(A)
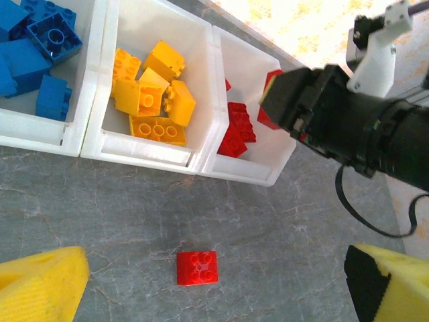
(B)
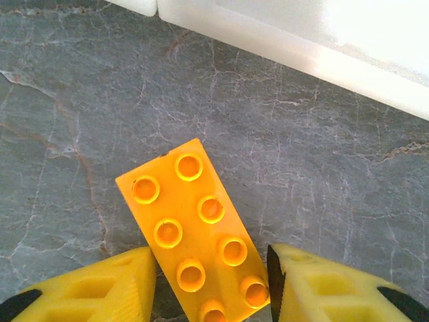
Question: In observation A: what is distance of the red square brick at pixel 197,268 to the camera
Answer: It's 26.7 cm away.

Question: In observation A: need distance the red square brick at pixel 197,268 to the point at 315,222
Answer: Approximately 25.0 cm.

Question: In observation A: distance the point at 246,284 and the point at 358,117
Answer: I'd say 22.5 cm.

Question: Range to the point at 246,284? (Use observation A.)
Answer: 31.5 cm, roughly.

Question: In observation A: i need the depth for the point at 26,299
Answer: Roughly 6.7 cm from the viewpoint.

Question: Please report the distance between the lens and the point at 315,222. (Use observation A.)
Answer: The point at 315,222 sits about 43.3 cm away.

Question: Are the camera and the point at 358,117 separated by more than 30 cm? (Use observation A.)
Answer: No.

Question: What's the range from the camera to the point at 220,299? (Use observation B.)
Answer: Looks like 8.6 cm.

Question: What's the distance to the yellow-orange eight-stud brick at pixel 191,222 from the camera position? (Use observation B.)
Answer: About 8.5 cm.

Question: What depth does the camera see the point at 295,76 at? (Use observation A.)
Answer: Depth: 24.9 cm.

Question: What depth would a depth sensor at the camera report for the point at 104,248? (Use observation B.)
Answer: Roughly 9.6 cm.

